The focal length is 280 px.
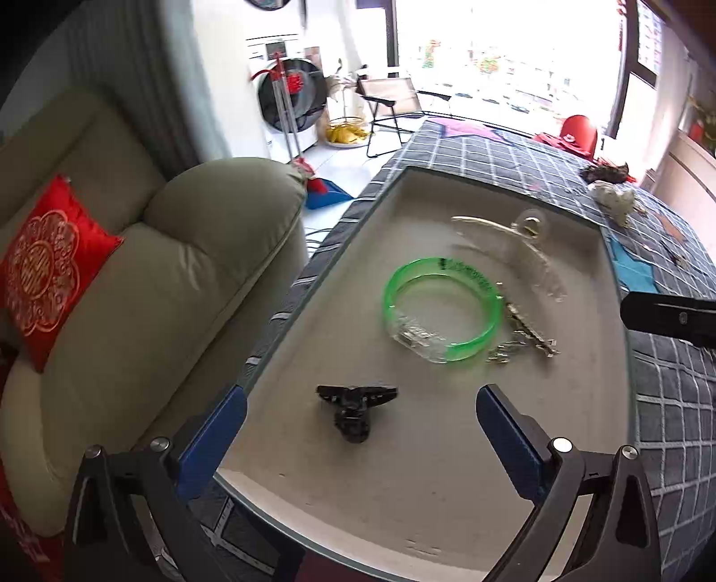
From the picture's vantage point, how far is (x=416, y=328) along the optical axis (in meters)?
0.16

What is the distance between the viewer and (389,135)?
1.70 meters

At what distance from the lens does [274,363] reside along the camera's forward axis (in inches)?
5.50

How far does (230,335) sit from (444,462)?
15.96 inches

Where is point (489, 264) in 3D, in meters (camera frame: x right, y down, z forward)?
(0.102, -0.034, 0.202)

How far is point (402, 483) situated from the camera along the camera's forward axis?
0.12 m

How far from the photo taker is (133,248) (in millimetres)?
418

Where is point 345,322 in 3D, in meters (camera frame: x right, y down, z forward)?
(-0.010, 0.010, 0.177)

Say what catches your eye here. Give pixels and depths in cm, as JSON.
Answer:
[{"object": "silver spiked clip", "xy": [526, 334], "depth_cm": 15.9}, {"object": "tray", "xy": [448, 483], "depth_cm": 11.6}]

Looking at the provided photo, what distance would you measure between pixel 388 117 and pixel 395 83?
0.36 meters

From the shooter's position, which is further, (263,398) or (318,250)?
(318,250)

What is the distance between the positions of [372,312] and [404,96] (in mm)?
1725

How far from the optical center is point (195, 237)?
0.39m

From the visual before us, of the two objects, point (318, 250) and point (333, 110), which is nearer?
point (318, 250)

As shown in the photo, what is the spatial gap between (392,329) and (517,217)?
0.17m

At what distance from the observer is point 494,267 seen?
19.9cm

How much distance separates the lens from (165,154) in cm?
60.4

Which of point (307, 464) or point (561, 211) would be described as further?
point (561, 211)
